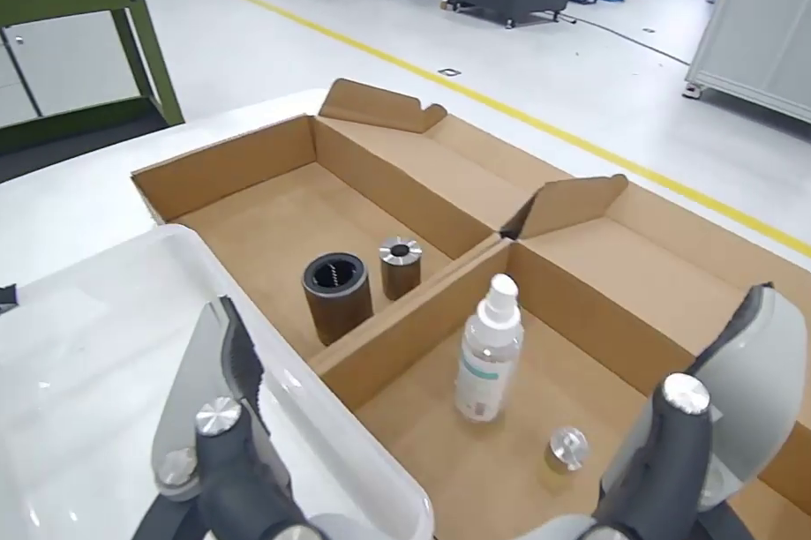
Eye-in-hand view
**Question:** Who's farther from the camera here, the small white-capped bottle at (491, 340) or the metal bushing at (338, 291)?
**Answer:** The metal bushing.

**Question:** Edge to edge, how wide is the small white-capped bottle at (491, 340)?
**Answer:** 38 mm.

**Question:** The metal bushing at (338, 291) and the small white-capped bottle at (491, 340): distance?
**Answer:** 131 mm.

